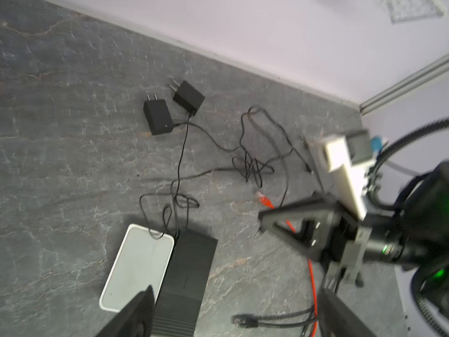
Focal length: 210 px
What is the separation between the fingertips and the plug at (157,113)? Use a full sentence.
Measured at the fingertips, my distance to the plug at (157,113) is 0.328 m.
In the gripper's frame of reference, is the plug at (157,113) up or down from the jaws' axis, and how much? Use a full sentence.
The gripper's vertical error to the plug at (157,113), expressed in its own frame, is 0.028 m up.
